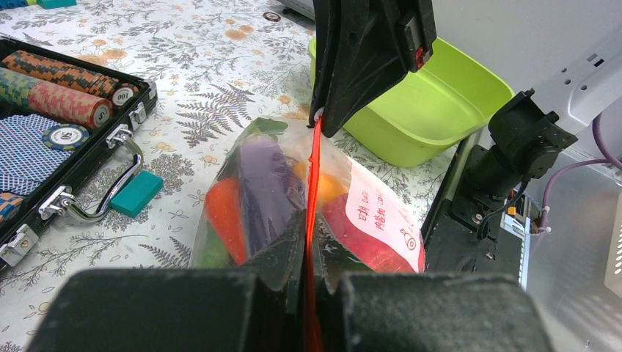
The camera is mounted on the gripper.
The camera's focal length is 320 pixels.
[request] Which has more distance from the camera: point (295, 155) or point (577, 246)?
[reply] point (577, 246)
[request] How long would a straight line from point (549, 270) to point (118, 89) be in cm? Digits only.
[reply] 61.0
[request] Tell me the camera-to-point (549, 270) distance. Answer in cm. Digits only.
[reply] 41.8
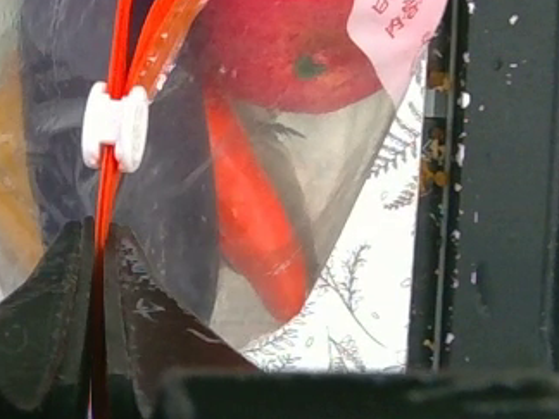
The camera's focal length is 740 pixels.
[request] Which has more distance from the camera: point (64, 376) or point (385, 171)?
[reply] point (385, 171)
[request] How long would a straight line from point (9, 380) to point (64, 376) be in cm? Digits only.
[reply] 0.6
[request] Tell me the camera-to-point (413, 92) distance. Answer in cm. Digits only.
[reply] 37.5
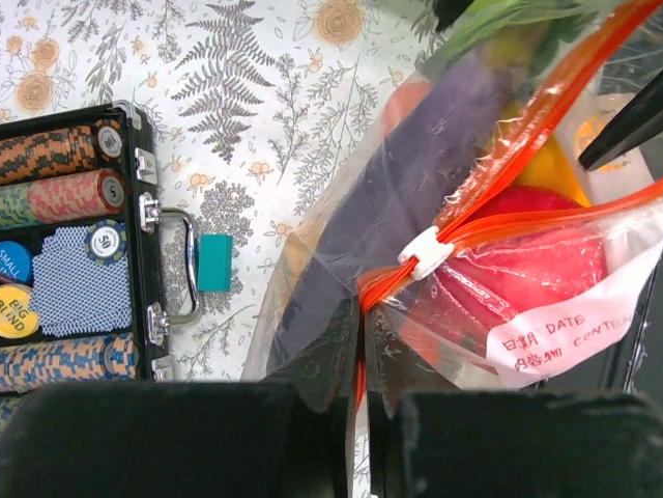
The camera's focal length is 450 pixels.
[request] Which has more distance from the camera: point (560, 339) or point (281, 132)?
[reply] point (281, 132)
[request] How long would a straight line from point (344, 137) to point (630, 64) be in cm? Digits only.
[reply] 27.9
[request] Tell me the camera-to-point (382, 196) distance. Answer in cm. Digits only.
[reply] 15.6
